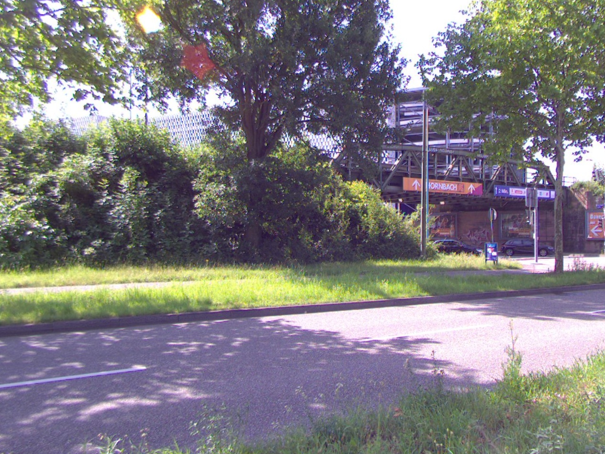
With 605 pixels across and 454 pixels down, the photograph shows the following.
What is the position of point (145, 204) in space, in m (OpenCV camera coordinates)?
(-6.97, -0.98, 21.58)

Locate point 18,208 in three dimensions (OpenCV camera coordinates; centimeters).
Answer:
(-1053, -68, 1828)

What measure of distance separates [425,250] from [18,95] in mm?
20517

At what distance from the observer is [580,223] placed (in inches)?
1811

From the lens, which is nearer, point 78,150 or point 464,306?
point 464,306

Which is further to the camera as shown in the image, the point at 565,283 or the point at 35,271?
the point at 35,271

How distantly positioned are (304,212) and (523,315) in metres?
17.7

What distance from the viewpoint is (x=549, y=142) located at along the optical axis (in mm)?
17485

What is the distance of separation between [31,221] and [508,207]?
146 ft

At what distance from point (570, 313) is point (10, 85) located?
1356cm

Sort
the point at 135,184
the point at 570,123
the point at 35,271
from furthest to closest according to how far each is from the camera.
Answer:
the point at 135,184, the point at 570,123, the point at 35,271

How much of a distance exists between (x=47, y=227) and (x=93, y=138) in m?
6.82

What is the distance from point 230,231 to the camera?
2336 cm

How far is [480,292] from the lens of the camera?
12.5 metres

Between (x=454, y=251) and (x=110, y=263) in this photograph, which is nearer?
(x=110, y=263)

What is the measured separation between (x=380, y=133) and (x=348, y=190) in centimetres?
727

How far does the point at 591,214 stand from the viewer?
4533 cm

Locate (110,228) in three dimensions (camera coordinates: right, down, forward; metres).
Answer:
(-8.26, 0.08, 20.96)

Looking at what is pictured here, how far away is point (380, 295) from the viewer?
11.1 meters

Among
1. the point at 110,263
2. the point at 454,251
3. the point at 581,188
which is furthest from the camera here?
the point at 581,188

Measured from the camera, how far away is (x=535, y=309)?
31.7 feet

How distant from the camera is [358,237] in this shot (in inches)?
1020

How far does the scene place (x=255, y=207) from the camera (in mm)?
21632
